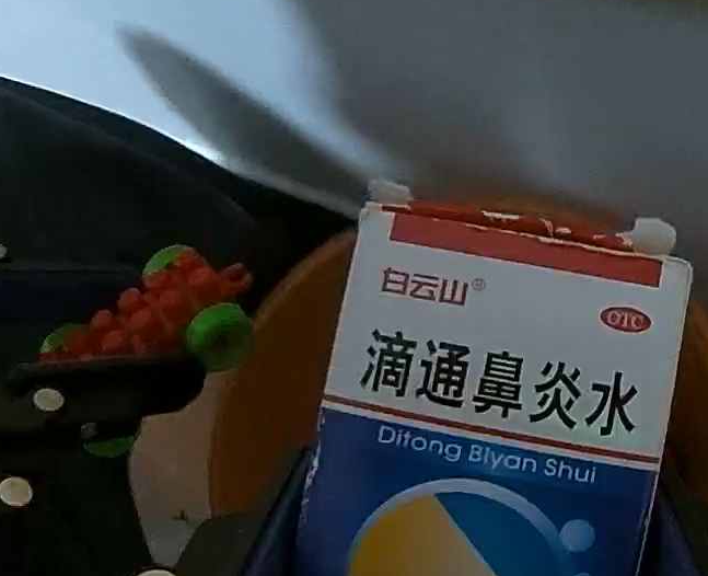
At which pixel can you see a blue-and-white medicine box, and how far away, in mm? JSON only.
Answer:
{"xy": [478, 516], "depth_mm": 92}

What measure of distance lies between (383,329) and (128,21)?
35.8 cm

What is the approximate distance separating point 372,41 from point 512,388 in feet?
0.69

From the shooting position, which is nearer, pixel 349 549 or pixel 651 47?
pixel 349 549

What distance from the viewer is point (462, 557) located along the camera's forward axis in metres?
0.09

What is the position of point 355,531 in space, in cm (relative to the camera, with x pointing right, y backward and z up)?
(-0.1, -9.5, -3.6)

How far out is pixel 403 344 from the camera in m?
0.10

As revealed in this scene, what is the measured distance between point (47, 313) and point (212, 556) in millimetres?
116

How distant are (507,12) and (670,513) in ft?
0.55

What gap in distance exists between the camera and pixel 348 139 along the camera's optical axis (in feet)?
1.31

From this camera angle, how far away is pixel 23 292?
0.17 m

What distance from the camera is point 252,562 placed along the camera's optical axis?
8.6 centimetres

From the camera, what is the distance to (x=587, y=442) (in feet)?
0.30

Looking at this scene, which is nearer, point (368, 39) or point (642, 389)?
point (642, 389)

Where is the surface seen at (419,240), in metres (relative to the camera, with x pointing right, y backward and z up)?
(0.010, -0.101, 0.007)

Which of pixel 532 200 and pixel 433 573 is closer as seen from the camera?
pixel 433 573

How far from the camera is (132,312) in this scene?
18.1 centimetres

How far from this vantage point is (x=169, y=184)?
375 mm
